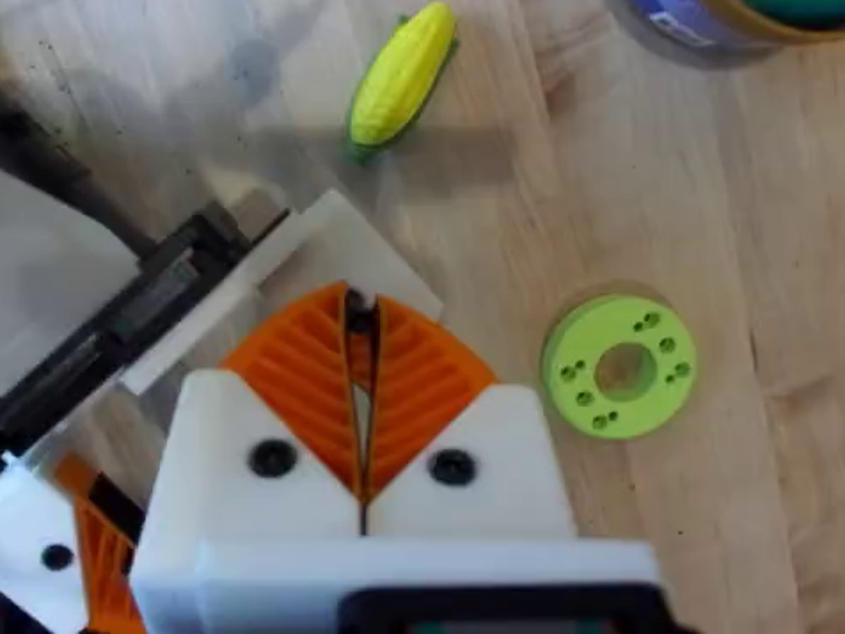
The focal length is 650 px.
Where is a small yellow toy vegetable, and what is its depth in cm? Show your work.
Position in the image: (403, 75)
Endpoints: (369, 63), (429, 98)
Apparent size = √((429 − 369)² + (98 − 63)²) = 69 px
Real size ≈ 3.6 cm
Depth = focal length × real size / apparent size = 650 × 3.6 / 69 = 33.9 cm
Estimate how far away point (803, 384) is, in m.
0.42
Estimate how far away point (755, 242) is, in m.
0.40
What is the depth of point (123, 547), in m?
0.23
